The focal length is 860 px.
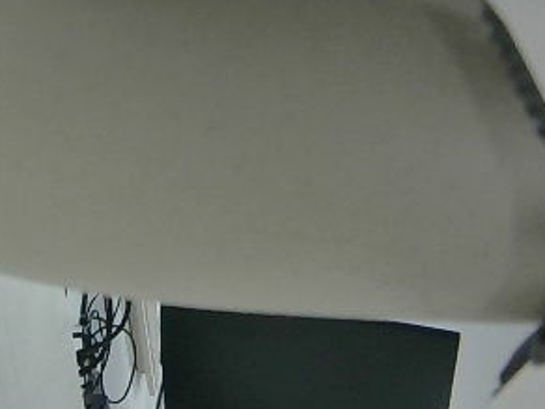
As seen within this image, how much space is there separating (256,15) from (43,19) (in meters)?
0.031

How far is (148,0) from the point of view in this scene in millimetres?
112

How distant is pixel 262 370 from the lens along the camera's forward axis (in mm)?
1021

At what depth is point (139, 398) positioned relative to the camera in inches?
41.67

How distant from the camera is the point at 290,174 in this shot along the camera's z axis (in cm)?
10.8

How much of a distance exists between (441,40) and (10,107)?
2.28 inches

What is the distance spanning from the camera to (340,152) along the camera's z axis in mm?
106

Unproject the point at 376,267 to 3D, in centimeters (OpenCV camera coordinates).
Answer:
(1.3, 0.8, 11.2)

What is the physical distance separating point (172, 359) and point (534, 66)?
976 millimetres

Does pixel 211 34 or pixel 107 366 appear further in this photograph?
pixel 107 366

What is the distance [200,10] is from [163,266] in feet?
0.116

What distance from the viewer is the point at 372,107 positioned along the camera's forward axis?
105 millimetres

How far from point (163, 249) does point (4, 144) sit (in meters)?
0.027

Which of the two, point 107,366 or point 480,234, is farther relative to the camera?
point 107,366

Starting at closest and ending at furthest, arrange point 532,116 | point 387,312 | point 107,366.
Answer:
point 532,116 → point 387,312 → point 107,366

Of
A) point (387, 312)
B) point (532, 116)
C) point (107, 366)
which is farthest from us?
point (107, 366)

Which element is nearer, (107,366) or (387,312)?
(387,312)

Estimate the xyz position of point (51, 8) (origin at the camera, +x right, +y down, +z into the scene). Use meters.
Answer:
(-0.031, -0.027, 0.116)

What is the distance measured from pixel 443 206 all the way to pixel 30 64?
0.058 meters

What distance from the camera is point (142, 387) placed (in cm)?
106.7

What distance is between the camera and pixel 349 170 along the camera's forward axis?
106 mm

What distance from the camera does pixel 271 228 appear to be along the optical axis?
11.1 centimetres

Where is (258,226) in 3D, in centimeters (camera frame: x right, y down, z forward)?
(-0.2, 0.3, 11.1)
